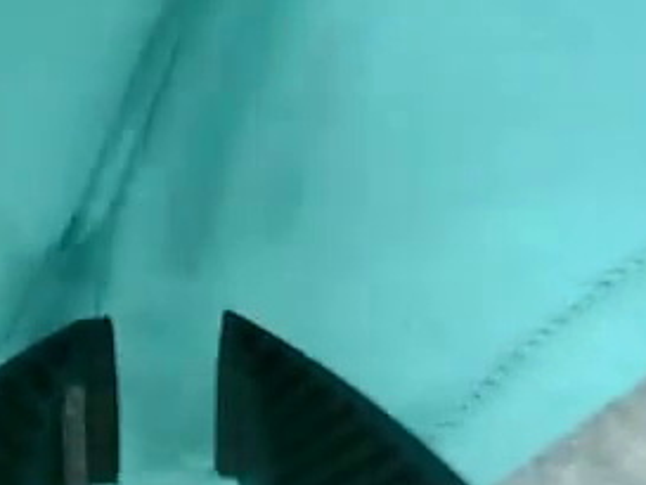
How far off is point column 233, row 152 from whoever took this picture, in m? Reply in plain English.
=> I'd estimate 0.127 m.
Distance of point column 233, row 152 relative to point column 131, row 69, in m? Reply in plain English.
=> 0.016 m or so.
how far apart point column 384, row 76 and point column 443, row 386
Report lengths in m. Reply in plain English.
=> roughly 0.042 m
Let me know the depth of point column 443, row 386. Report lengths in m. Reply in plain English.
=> Point column 443, row 386 sits about 0.139 m away.
